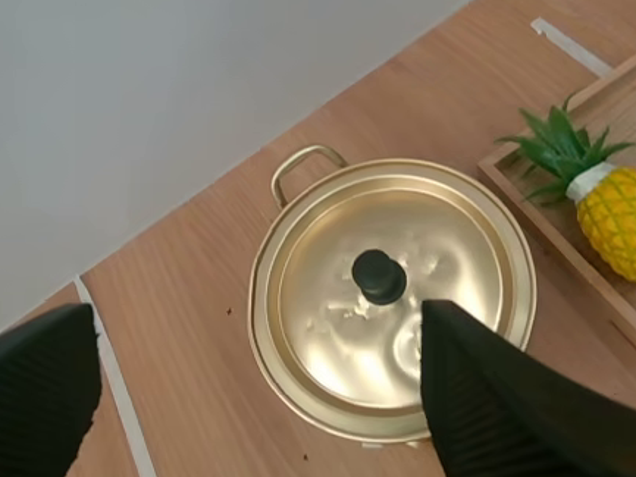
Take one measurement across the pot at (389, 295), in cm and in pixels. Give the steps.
Real span ≈ 16.6 cm
Edge pixels: (362, 440), (420, 161)
Apparent span = √((420 - 362)² + (440 - 161)²) = 285 px
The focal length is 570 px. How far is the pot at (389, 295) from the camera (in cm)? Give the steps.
Depth = focal length · real span / apparent span = 570 · 16.6 / 285 = 33.2 cm
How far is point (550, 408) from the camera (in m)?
0.068
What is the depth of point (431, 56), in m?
0.494
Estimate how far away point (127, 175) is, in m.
0.447
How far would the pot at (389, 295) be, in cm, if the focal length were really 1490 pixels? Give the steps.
Depth = focal length · real span / apparent span = 1490 · 16.6 / 285 = 86.8 cm
